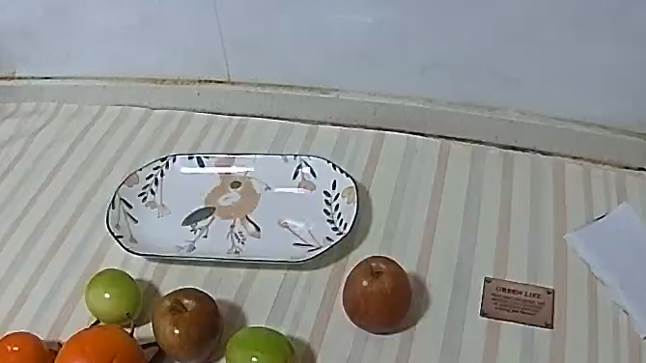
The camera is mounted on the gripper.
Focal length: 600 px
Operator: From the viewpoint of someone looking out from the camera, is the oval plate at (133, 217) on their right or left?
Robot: left
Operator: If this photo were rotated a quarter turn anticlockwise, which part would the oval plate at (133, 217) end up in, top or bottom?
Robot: bottom
